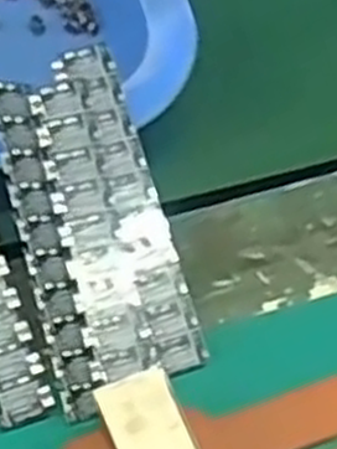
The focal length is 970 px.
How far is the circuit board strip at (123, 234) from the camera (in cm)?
31.4
